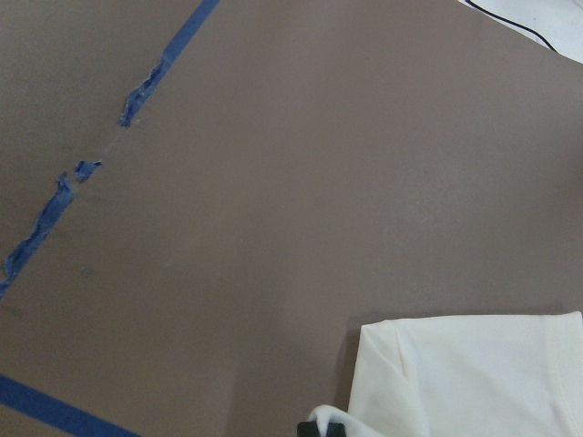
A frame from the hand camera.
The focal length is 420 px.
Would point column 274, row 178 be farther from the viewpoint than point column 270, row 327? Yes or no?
Yes
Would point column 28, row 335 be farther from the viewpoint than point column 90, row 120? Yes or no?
No
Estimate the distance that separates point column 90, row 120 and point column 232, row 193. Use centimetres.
9.2
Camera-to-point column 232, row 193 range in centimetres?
25.0
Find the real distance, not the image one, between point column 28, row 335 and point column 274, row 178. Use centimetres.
15.1
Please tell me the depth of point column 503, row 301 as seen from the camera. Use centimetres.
26.7
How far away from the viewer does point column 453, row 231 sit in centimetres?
27.8
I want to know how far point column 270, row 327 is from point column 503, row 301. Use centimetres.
15.1
